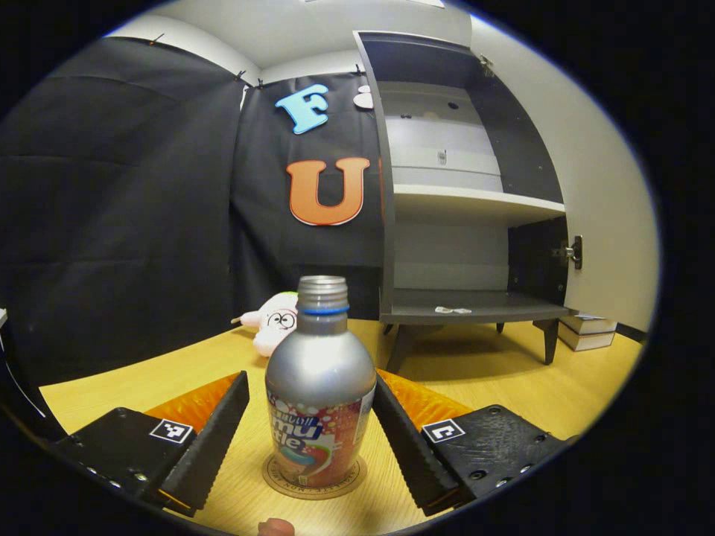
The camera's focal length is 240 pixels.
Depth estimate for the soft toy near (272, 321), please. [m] The camera is 0.427 metres from the soft toy near (272, 321).
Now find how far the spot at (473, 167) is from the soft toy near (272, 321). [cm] Around 68.4 centimetres.
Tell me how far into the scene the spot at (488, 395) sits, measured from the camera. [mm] Depth: 287 millimetres.
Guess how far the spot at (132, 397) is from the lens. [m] The spot at (132, 397) sits about 0.185 metres away.
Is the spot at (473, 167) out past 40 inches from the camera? no
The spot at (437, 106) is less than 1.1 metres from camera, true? yes
